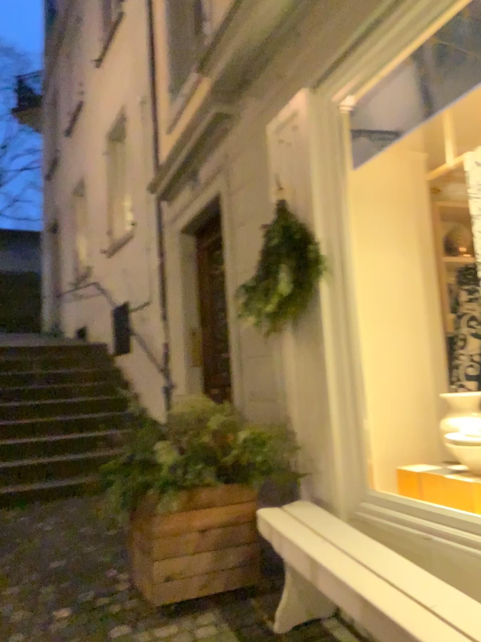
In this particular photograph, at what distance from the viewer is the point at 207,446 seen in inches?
102

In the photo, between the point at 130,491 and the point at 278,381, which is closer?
the point at 130,491

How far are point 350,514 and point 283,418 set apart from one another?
0.76 metres

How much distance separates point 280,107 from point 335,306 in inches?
47.6

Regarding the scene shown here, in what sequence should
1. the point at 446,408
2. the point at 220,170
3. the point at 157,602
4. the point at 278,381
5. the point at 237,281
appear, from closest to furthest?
the point at 157,602
the point at 446,408
the point at 278,381
the point at 237,281
the point at 220,170

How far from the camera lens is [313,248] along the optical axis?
2.58 meters

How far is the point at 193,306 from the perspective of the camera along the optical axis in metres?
4.72

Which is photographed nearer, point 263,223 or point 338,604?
point 338,604

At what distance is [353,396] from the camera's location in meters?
2.44

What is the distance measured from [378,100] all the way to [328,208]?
0.52m

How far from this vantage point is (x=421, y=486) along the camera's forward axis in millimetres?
2184

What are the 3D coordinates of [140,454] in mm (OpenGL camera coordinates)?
(-475, -670, -2576)

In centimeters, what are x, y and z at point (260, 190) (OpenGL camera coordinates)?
(13, 74, -321)

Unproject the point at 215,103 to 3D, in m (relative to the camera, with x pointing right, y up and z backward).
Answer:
(-0.16, 1.37, -3.49)

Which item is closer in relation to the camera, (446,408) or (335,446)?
(335,446)

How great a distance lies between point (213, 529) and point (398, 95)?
2106mm

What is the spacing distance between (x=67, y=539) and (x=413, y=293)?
2.58m

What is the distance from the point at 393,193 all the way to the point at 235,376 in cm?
157

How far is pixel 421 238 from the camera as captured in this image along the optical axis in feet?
9.07

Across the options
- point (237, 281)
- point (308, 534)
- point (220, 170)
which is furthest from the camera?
point (220, 170)

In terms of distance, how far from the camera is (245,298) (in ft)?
8.63

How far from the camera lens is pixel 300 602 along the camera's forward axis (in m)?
2.33

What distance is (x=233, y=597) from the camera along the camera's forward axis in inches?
100
